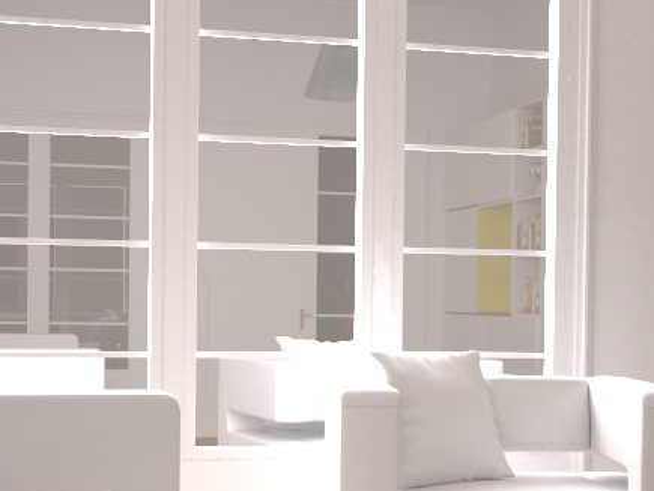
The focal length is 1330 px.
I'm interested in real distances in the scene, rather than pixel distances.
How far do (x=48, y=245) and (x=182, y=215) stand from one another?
497 millimetres

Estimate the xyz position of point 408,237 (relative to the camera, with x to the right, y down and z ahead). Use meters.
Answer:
(0.32, -0.03, 5.22)

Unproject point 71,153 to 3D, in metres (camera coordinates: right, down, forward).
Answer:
(-0.93, -0.33, 4.94)

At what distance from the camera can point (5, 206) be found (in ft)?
16.0

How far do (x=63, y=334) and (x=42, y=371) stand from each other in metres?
0.16

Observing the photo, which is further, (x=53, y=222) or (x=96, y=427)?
(x=53, y=222)

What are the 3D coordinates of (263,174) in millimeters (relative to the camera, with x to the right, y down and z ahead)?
(-238, -266, 5096)

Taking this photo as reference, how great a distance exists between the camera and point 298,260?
5.12 meters

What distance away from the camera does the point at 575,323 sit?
5305 millimetres

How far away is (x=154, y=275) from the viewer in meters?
4.95

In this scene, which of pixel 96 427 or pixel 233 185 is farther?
pixel 233 185

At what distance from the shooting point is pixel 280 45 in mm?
5130

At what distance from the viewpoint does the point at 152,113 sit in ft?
16.3

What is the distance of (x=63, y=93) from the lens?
4940mm

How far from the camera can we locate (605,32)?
5.39 m

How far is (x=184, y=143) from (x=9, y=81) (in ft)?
2.15

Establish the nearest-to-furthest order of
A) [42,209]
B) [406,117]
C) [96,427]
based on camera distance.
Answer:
[96,427] < [42,209] < [406,117]

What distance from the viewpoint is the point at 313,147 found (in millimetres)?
5146

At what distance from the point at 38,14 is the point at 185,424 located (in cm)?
159

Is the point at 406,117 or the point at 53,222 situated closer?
the point at 53,222

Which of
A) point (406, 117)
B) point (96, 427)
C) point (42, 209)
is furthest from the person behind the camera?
point (406, 117)

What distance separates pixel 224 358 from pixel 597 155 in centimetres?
171

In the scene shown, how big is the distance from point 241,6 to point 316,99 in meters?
0.45
